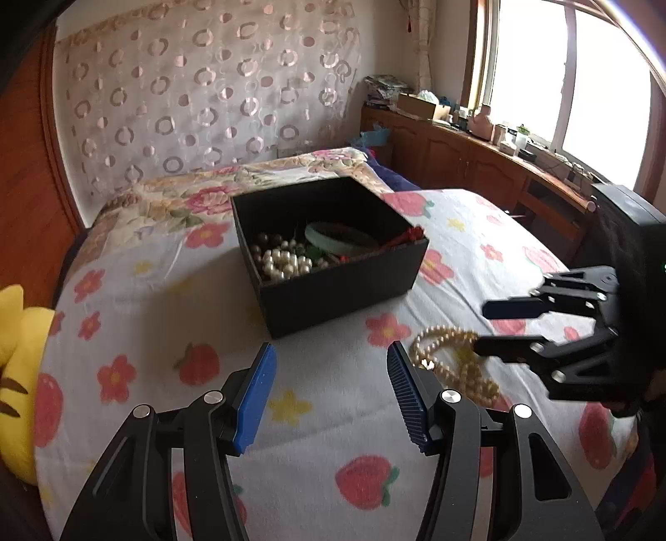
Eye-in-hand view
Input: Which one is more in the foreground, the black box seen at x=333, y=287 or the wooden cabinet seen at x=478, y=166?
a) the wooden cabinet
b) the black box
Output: b) the black box
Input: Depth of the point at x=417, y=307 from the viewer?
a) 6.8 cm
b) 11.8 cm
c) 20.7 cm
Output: c) 20.7 cm
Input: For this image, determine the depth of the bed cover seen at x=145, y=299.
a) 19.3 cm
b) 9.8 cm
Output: a) 19.3 cm
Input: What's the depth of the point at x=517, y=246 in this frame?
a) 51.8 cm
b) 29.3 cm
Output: b) 29.3 cm
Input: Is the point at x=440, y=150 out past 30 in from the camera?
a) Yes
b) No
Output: a) Yes
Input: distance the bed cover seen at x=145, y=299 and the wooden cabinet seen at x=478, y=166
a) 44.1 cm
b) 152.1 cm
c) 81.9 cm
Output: b) 152.1 cm
